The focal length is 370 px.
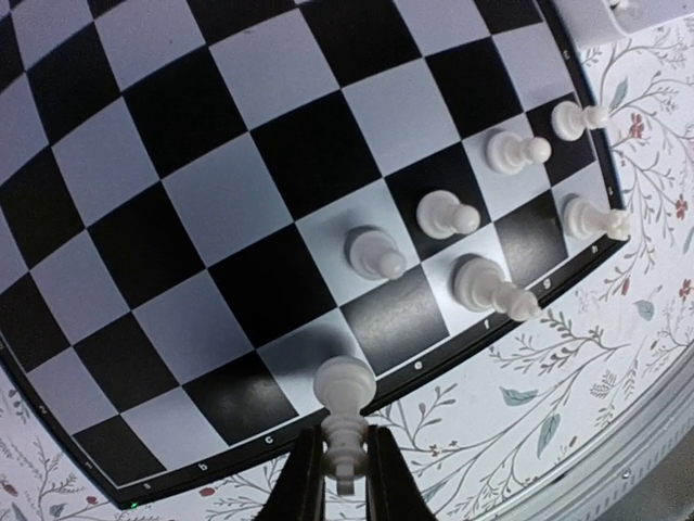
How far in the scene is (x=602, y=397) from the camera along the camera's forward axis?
0.603ft

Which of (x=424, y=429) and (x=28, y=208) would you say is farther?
(x=424, y=429)

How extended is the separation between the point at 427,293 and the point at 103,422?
135 mm

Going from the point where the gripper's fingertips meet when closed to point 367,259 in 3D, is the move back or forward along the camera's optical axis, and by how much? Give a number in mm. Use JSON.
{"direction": "forward", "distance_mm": 20}

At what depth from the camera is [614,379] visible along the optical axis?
18.3 centimetres

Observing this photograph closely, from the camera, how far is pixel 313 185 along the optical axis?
0.369 ft

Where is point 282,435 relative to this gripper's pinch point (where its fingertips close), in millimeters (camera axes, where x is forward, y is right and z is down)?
(34, -24, 17)

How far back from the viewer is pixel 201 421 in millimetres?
121

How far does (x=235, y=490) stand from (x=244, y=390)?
0.237ft

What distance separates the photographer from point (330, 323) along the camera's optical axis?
0.400 ft

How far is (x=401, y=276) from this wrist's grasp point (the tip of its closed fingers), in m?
0.057

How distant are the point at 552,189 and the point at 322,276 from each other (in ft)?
0.314

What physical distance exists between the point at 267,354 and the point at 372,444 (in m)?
0.052

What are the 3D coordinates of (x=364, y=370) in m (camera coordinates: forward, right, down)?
(0.111, 0.006, 0.036)

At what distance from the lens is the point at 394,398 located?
0.133 meters

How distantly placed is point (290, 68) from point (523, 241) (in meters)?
0.104

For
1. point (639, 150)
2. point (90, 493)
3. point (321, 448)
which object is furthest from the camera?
point (639, 150)

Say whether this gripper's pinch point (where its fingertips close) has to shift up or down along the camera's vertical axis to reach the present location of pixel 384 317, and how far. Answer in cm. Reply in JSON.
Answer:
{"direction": "up", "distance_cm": 3.1}

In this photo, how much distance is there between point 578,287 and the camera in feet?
0.529

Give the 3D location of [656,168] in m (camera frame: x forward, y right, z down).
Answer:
(0.161, 0.185, -0.051)

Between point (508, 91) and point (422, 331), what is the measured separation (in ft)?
0.309

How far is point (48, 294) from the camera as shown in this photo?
0.335ft

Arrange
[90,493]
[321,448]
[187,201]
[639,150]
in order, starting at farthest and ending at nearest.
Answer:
[639,150] > [90,493] > [187,201] > [321,448]

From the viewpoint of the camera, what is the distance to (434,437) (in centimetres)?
16.1

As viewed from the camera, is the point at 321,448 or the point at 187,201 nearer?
the point at 321,448

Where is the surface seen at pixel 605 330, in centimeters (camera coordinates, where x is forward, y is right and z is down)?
(17.2, 14.9, 4.3)
